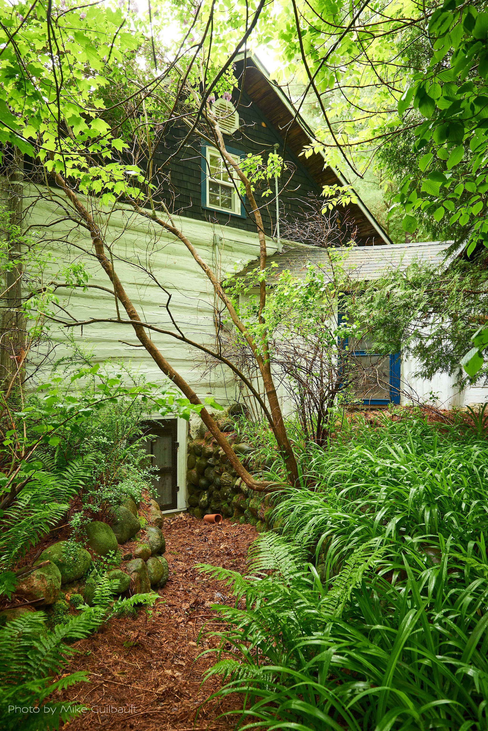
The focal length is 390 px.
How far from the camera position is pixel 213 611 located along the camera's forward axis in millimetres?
3146

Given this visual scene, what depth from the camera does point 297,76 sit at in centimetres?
404

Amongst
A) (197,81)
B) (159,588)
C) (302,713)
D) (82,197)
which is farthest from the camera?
(82,197)

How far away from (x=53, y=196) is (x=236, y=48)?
3.94 metres

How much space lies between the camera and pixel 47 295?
11.5ft

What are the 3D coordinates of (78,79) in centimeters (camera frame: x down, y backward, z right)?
(-189, -257, -109)

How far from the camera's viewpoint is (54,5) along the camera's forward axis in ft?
12.5

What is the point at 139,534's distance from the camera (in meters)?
3.73

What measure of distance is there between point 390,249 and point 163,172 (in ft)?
14.8

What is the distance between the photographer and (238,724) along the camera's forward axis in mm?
1475

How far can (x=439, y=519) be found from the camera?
2350 millimetres

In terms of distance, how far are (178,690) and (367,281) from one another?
5.01m

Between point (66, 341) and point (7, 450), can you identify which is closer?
point (7, 450)

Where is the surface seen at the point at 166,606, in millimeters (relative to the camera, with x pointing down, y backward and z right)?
(1959, -3162, -630)

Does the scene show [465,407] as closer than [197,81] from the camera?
No

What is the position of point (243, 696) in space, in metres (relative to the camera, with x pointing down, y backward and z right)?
(1.65, -1.94, 0.00)

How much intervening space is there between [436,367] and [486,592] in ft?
10.6

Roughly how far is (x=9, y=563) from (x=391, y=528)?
2.24 metres

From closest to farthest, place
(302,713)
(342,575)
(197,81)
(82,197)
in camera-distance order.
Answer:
(302,713) < (342,575) < (197,81) < (82,197)

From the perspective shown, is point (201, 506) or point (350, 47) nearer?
point (350, 47)

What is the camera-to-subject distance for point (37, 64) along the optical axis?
7.84ft

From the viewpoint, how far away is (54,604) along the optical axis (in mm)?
2504

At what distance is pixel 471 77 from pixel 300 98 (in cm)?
278
